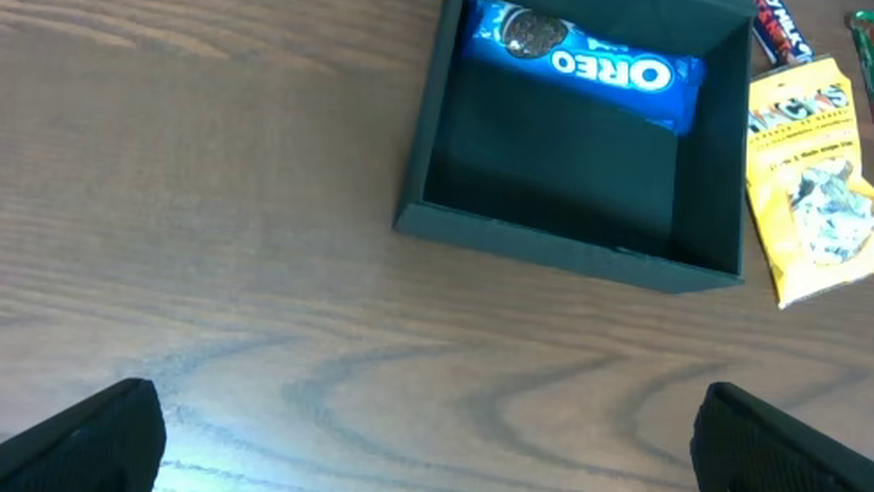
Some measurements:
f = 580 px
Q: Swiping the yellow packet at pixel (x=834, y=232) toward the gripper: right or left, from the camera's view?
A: left
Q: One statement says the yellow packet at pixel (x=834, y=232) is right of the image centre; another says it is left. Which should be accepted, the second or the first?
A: the first
